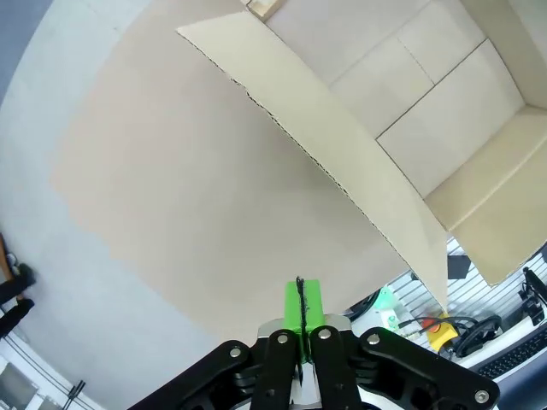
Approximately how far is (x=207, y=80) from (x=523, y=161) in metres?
0.442

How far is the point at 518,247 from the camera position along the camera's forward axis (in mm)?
242

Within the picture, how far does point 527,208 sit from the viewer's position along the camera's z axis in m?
0.260

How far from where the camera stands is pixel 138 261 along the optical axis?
55.2cm

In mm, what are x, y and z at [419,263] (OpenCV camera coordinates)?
(132, 49, 254)

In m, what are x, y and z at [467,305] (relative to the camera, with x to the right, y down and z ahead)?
(0.525, 0.259, 0.692)

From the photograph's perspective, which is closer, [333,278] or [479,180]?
[479,180]

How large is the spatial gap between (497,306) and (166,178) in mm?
897

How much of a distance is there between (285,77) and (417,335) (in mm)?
678

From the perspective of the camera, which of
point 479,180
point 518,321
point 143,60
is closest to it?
point 479,180

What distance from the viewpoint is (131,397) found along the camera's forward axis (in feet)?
7.868

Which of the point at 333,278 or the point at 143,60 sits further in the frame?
the point at 333,278

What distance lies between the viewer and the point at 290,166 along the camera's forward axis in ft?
1.455

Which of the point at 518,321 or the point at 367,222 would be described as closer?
the point at 367,222

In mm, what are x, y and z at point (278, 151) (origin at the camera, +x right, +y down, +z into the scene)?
(8, -82, 436)

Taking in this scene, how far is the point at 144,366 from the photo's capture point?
2093 mm

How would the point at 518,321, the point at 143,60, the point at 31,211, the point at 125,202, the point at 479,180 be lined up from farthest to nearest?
the point at 31,211
the point at 518,321
the point at 125,202
the point at 143,60
the point at 479,180

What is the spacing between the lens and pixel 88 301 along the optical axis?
184.2cm

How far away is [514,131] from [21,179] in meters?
2.263

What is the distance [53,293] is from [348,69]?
2490 mm

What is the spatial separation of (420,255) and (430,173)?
0.210 metres

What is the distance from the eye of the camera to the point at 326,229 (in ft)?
1.572

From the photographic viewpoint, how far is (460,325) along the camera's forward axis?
0.678 m
